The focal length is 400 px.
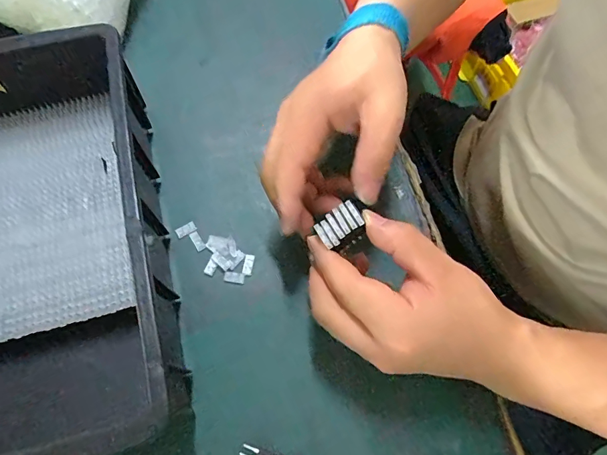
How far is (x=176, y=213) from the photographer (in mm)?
329

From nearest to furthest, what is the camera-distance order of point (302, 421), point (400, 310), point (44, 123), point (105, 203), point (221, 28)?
point (400, 310) → point (302, 421) → point (105, 203) → point (44, 123) → point (221, 28)

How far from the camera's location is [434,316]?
222mm

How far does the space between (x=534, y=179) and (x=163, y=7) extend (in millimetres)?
409

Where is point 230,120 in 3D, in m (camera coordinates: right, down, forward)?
(-0.068, -0.100, 0.373)

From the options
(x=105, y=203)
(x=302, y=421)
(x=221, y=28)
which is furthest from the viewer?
(x=221, y=28)

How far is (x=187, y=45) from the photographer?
41.1 cm

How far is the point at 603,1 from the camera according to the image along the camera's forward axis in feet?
0.787

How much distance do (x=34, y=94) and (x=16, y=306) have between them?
6.80 inches

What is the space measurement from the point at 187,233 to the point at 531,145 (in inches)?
11.06

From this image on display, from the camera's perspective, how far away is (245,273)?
0.308 meters

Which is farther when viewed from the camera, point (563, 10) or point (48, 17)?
point (48, 17)

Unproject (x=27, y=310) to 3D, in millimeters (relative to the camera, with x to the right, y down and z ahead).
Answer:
(-186, 56, 269)

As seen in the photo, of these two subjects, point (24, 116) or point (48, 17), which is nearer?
point (24, 116)

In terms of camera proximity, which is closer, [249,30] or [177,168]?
[177,168]

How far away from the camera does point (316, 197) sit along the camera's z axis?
287 mm

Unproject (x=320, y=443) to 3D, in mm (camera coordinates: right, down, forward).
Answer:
(11, 142, 263)

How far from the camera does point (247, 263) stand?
0.311 m

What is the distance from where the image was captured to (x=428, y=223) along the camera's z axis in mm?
326

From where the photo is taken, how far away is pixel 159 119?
0.369 m

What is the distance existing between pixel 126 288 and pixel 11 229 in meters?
0.103

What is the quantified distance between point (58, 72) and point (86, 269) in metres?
0.162

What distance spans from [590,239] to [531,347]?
0.123 meters
